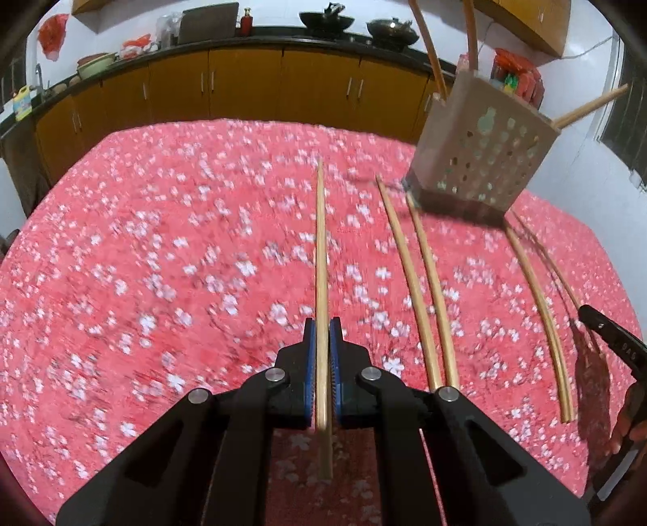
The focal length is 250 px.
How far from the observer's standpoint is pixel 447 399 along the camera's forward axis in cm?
6.1

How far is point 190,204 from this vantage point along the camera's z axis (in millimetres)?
184

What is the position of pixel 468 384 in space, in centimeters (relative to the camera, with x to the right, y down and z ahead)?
(9.1, 7.6, 12.3)

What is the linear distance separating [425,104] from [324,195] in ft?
4.302

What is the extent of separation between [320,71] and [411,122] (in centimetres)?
57.8

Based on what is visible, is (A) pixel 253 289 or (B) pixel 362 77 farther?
(B) pixel 362 77

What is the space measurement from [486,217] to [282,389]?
0.887 ft

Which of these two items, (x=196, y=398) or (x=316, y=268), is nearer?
(x=196, y=398)

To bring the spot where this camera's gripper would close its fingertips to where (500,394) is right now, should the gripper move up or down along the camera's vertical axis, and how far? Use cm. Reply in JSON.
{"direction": "down", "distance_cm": 5.3}

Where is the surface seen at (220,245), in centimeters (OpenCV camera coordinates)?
(-7.0, -1.2, 16.2)

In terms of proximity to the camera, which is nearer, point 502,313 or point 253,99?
point 502,313

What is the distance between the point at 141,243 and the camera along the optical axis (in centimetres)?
15.1

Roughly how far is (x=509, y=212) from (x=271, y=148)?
0.329m

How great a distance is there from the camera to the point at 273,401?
6.6 cm

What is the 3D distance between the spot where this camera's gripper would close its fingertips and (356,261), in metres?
0.060

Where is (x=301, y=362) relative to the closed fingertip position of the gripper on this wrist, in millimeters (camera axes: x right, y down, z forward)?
(-7, 0, -47)

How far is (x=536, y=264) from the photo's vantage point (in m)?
0.214

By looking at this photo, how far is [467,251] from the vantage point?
0.199 m

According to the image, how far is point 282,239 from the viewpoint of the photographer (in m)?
0.175

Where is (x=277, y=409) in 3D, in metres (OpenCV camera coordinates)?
(-0.013, 0.043, 0.063)

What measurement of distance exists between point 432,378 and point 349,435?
0.056 m

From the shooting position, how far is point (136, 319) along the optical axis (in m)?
0.117

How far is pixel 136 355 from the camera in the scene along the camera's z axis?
104 mm

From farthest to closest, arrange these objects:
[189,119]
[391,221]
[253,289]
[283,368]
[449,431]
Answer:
1. [189,119]
2. [391,221]
3. [253,289]
4. [283,368]
5. [449,431]

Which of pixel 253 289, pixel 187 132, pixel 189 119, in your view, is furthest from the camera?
pixel 189 119

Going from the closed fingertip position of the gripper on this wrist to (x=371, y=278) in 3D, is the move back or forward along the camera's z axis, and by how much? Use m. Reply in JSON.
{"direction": "forward", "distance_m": 0.034}
